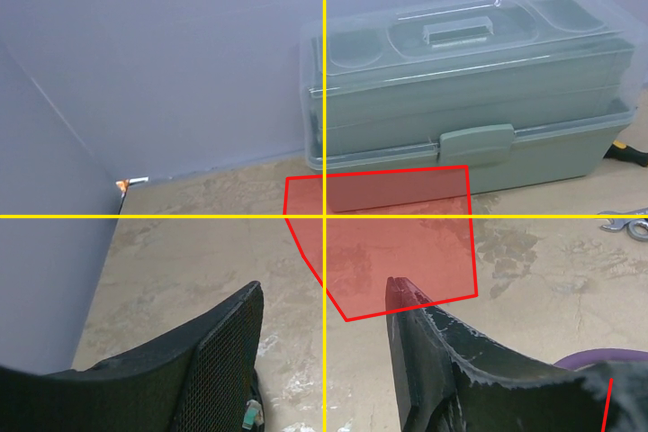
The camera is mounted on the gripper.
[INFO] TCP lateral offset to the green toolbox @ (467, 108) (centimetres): right by 15.0
